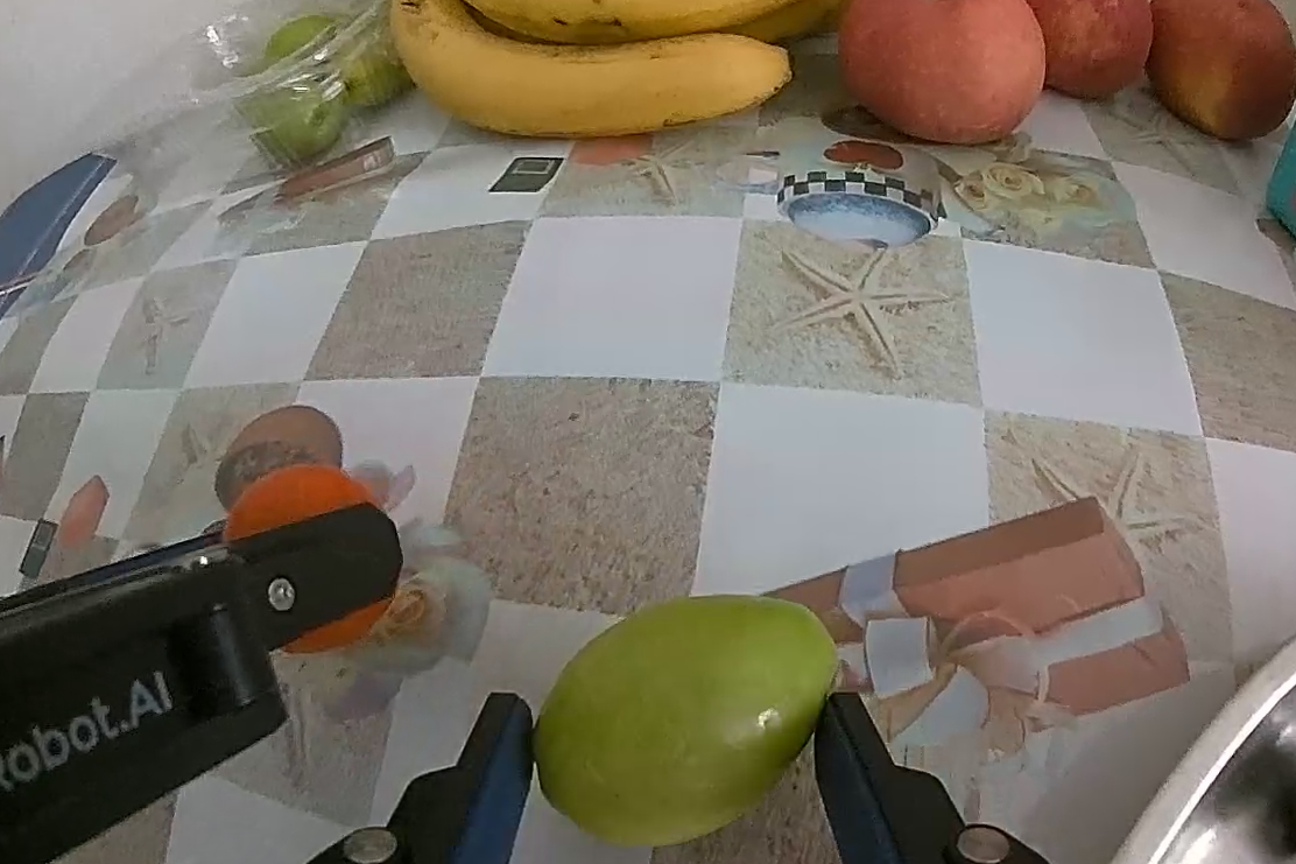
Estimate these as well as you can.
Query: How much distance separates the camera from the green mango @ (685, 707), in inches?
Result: approx. 4.2 inches
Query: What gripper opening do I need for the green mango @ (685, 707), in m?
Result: approx. 0.048 metres
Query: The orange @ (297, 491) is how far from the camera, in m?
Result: approx. 0.133 metres
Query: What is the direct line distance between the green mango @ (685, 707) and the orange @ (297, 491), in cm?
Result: approx. 9.0 centimetres
